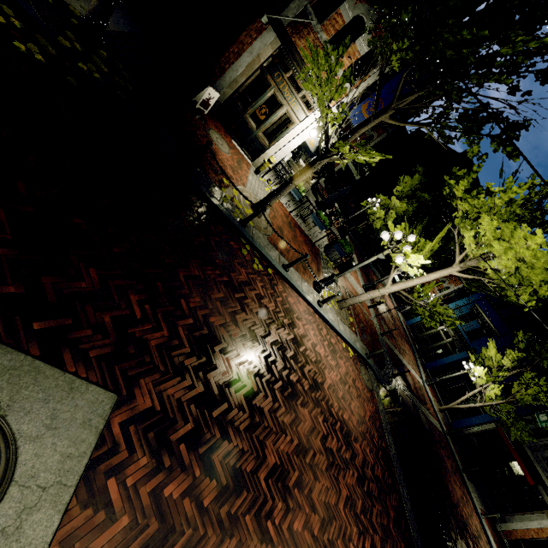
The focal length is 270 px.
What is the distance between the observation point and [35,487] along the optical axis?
227cm

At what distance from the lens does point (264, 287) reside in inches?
285

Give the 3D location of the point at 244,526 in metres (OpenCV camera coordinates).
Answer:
(-0.39, 3.33, 3.62)

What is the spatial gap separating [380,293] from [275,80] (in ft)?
27.8

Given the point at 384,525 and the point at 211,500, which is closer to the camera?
the point at 211,500

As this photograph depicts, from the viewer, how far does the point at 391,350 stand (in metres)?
16.7

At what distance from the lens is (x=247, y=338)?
5602 millimetres

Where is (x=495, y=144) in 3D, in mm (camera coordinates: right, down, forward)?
(5197, -3046, 6434)

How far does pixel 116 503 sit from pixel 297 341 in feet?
16.9

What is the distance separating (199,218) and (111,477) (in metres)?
4.83

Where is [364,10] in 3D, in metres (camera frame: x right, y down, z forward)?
(2.66, -7.76, 8.08)

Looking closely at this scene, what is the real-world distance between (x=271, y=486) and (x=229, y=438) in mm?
1077

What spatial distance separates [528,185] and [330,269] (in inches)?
298

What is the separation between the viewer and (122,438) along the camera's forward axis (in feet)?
9.68

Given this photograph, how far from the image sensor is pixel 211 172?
25.0 ft

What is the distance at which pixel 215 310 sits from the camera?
5195mm

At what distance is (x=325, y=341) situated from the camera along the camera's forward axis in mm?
8906

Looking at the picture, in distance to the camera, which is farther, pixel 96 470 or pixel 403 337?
pixel 403 337

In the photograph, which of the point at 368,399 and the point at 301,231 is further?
the point at 301,231

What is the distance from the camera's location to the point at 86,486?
254cm

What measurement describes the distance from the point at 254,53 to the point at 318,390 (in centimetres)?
1022

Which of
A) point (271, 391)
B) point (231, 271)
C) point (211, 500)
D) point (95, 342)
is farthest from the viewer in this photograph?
point (231, 271)

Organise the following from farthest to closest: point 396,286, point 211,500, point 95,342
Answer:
point 396,286
point 211,500
point 95,342
